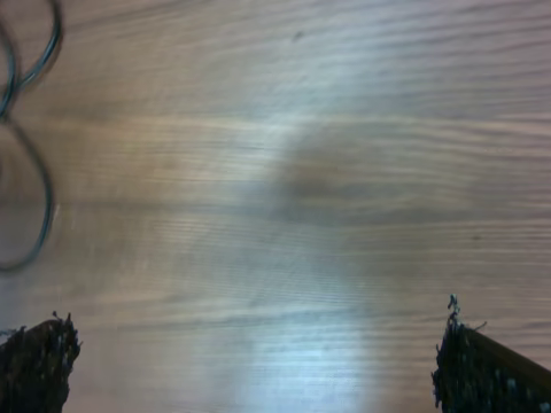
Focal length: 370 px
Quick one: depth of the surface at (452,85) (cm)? It's about 28.2 centimeters away.
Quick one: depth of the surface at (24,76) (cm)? It's about 31.9 centimeters away.
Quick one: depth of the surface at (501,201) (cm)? It's about 29.5 centimeters away.
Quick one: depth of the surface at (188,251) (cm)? It's about 33.6 centimeters away.
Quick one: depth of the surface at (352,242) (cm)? It's about 31.6 centimeters away.
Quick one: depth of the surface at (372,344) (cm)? It's about 33.3 centimeters away.
